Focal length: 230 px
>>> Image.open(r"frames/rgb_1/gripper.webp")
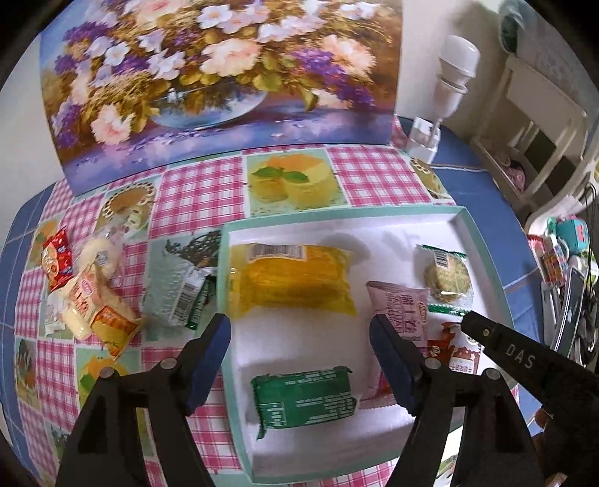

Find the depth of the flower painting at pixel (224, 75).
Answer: 0.221 m
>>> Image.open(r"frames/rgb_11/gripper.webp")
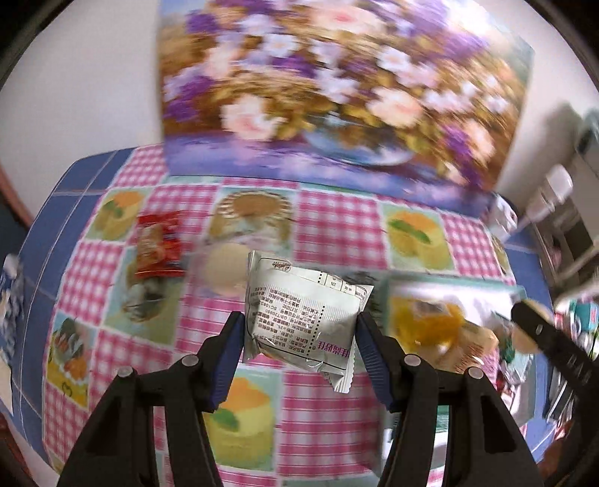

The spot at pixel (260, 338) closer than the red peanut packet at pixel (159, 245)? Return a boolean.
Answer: true
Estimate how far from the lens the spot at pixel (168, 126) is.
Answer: 0.278 m
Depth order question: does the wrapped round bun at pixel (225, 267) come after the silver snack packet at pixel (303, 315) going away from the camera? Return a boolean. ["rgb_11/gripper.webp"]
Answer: true
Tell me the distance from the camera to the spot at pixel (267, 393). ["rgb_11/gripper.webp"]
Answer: 0.202 m
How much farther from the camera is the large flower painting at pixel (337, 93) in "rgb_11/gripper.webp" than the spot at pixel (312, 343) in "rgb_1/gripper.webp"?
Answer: 0.056 m
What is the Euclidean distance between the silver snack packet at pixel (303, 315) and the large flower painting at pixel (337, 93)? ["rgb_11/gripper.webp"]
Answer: 0.284 m
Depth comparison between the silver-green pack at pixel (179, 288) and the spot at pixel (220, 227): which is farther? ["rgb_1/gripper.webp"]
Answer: the spot at pixel (220, 227)
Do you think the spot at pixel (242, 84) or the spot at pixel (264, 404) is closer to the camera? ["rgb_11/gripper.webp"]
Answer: the spot at pixel (264, 404)
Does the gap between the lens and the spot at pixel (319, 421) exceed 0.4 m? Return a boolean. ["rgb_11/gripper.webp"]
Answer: false
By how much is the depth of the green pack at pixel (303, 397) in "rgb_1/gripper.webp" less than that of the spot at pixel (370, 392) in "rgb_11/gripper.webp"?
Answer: 0.061 m
